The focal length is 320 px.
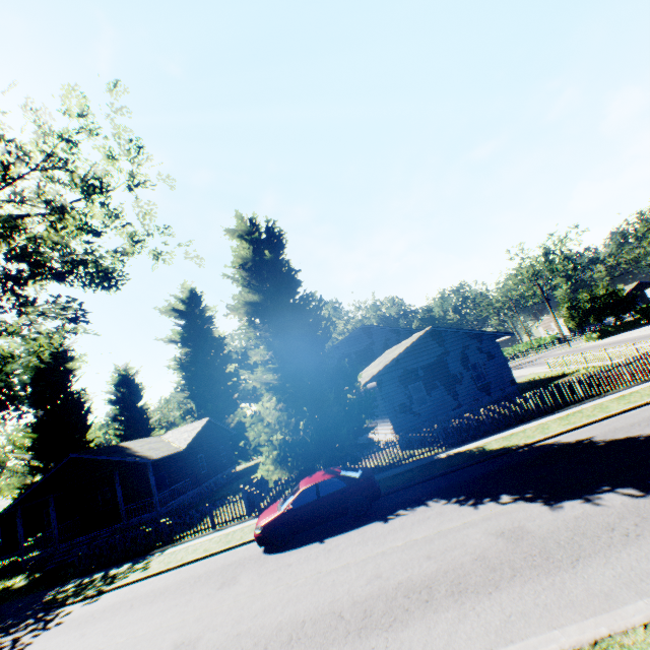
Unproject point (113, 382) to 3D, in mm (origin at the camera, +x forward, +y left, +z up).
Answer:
(41219, 26857, -7278)

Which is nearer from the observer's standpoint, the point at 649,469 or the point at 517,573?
the point at 517,573

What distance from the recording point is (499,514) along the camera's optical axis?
335 inches

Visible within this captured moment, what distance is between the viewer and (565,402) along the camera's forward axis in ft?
53.9

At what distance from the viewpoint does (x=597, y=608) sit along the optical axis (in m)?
4.88

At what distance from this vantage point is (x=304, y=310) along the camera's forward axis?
59.4 feet

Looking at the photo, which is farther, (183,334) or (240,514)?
(183,334)

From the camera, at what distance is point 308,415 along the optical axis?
14.6m

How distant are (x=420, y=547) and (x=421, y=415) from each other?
42.3 ft

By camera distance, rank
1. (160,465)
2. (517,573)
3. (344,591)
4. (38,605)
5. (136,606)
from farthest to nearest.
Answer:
(160,465), (38,605), (136,606), (344,591), (517,573)

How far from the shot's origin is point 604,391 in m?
16.7

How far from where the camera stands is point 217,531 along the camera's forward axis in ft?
52.0

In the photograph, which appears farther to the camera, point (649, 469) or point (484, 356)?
point (484, 356)

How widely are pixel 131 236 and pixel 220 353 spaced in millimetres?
35938

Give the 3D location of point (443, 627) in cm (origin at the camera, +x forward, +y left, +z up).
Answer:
(554, -202, -515)

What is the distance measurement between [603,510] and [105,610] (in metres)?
15.5

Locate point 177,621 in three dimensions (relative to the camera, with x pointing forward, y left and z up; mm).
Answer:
(8836, 4018, -8049)

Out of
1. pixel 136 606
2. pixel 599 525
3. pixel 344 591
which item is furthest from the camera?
pixel 136 606

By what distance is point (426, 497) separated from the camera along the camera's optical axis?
11383 millimetres

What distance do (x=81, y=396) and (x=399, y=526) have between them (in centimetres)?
3765

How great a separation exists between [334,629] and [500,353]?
70.7ft

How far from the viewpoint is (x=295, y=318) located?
17.3m

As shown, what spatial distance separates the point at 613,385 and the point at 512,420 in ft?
17.8
